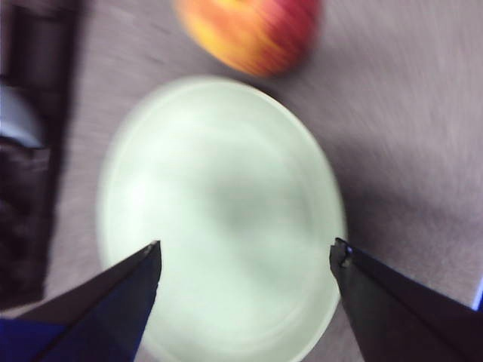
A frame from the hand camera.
the rack located at [38, 52] or the plate located at [219, 219] closer to end-of-arm tool = the plate
up-down alignment to the apple located at [250, 29], tool frame = 0.082 meters up
the apple located at [250, 29] depth along approach from the jaw tips = 0.068 meters
